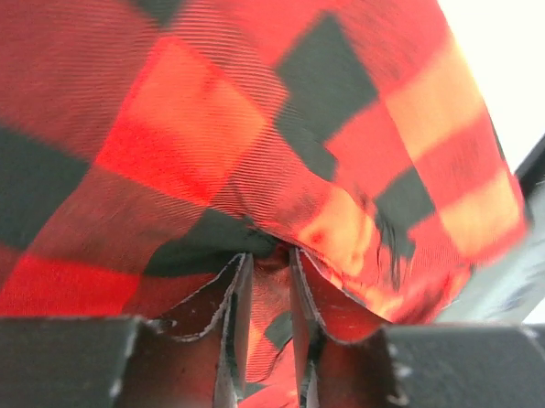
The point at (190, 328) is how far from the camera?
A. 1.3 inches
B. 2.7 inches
B. 2.7 inches

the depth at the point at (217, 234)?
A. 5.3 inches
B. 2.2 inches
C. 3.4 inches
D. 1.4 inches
A. 5.3 inches

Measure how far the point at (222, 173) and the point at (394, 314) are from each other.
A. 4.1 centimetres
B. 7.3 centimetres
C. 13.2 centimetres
C. 13.2 centimetres

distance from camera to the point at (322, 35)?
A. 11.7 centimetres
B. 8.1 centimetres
A. 11.7 centimetres

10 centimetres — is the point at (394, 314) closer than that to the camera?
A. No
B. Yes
A. No

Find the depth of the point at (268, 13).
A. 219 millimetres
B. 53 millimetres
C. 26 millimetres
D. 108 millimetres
D. 108 millimetres

